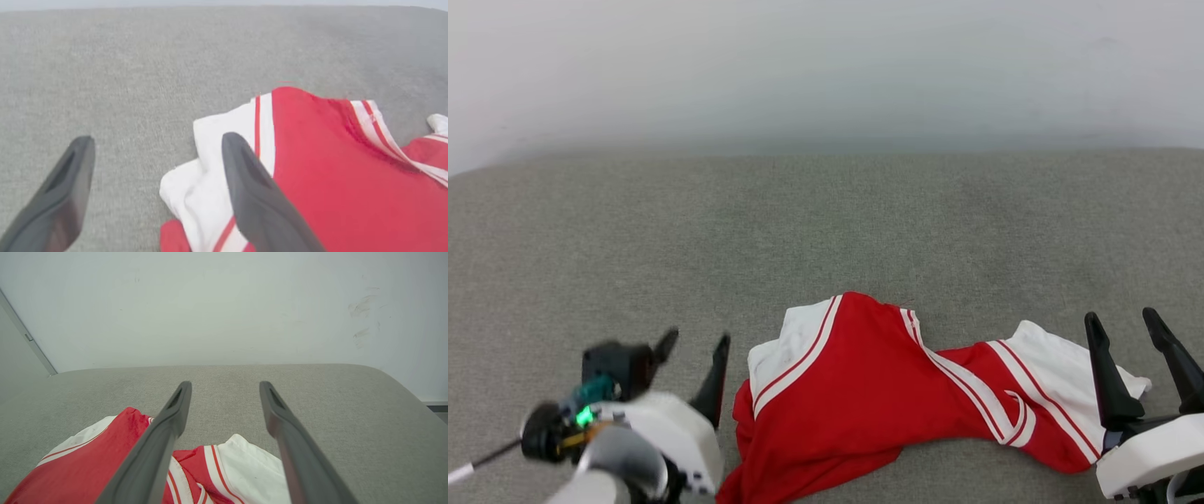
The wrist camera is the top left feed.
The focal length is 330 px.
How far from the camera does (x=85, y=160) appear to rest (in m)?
0.09

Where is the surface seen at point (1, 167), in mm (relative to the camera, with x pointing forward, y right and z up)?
(219, -166, -31)

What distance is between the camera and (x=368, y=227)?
0.668 ft

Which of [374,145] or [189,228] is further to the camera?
[374,145]

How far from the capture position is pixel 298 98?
25.6 cm

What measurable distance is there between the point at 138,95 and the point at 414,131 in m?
0.27

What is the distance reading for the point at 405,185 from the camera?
0.23m

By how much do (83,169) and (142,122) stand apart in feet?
0.64

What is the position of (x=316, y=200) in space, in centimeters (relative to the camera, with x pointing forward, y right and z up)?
(20.9, 5.5, -4.6)

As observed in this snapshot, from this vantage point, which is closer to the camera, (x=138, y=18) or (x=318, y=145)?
(x=318, y=145)

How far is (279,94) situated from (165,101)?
0.11m

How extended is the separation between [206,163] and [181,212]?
38mm

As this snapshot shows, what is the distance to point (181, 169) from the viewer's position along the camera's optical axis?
0.23m

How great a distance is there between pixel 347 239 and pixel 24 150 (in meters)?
0.23

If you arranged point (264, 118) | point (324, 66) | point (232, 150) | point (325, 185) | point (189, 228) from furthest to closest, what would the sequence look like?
point (324, 66) → point (264, 118) → point (325, 185) → point (189, 228) → point (232, 150)

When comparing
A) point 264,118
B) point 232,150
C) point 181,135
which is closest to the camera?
point 232,150

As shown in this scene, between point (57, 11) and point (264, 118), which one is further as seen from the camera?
point (57, 11)

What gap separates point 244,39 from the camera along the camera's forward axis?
40.5 cm

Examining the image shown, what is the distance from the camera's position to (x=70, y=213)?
0.07m

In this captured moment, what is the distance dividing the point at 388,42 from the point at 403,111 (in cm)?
15.2

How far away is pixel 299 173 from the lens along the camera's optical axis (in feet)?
0.72

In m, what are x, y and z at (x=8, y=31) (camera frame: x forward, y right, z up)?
(0.339, -0.249, 0.110)

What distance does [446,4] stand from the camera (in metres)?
0.90
